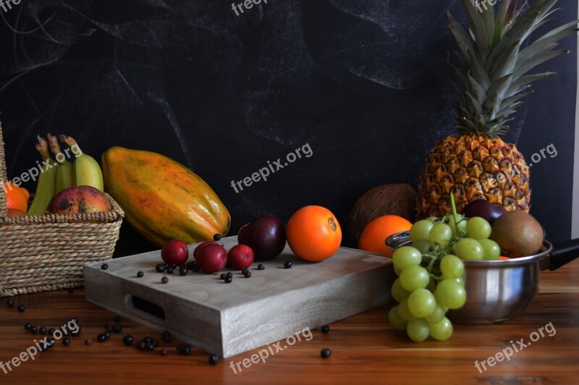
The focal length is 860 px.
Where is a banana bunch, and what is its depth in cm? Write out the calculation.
Location: (62, 171)
Opposite edges: (27, 213), (82, 151)
Apparent span = √((82 − 27)² + (213 − 151)²) = 83 px
Physical span ≈ 12.9 cm
Depth = focal length × physical span / apparent span = 860 × 12.9 / 83 = 133.7 cm
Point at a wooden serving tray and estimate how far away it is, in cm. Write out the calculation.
Location: (241, 297)
Opposite edges: (87, 299), (389, 291)
Apparent span = √((389 − 87)² + (299 − 291)²) = 302 px
Physical span ≈ 37.1 cm
Depth = focal length × physical span / apparent span = 860 × 37.1 / 302 = 105.6 cm
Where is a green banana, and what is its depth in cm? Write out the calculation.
Location: (44, 180)
Opposite edges: (40, 214), (45, 140)
Apparent span = √((45 − 40)² + (214 − 140)²) = 74 px
Physical span ≈ 11.6 cm
Depth = focal length × physical span / apparent span = 860 × 11.6 / 74 = 134.8 cm
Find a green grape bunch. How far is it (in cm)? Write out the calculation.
Location: (436, 272)
Opposite edges: (407, 333), (465, 217)
Apparent span = √((465 − 407)² + (333 − 217)²) = 130 px
Physical span ≈ 15.2 cm
Depth = focal length × physical span / apparent span = 860 × 15.2 / 130 = 100.6 cm
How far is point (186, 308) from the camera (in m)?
1.01
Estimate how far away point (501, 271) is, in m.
1.02
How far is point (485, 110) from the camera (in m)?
1.33
